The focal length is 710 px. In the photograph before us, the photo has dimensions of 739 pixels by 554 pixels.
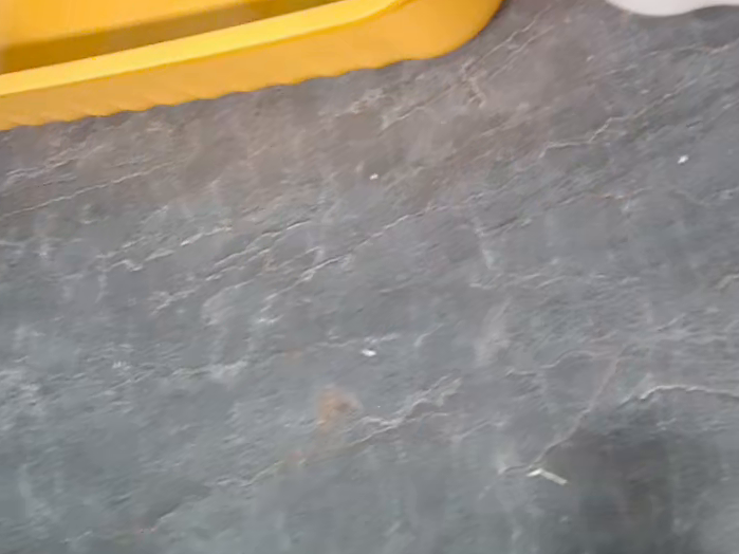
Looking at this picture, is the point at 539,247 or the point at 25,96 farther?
the point at 25,96

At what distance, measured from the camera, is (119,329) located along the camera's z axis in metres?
0.394

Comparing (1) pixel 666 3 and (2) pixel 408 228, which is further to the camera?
(2) pixel 408 228

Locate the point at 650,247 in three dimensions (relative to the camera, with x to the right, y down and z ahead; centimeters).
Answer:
(10.5, -1.0, 25.2)

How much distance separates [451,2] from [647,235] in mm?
111

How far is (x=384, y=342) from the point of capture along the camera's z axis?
312 mm

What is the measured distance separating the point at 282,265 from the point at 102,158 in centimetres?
13.1

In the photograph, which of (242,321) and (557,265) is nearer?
(557,265)

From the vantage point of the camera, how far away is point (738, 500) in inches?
8.83

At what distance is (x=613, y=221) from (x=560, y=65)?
6.8cm

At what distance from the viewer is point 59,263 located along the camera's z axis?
0.423 meters

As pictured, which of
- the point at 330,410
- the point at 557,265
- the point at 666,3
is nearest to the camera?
the point at 666,3

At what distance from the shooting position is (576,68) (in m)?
0.278

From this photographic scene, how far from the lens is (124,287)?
0.397 m

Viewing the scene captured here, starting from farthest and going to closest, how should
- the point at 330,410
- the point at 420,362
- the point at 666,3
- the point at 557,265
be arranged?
the point at 330,410 > the point at 420,362 > the point at 557,265 > the point at 666,3

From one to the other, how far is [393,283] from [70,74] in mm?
148

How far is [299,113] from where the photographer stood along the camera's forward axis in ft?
1.164

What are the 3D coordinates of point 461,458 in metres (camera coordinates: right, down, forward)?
(0.038, 0.066, 0.285)

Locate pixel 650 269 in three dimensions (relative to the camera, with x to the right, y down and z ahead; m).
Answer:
(0.105, -0.002, 0.251)

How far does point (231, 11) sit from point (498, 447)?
0.243 meters

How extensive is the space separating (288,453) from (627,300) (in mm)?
158

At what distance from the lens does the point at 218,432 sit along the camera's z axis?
35.2cm

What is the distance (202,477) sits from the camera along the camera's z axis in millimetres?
353
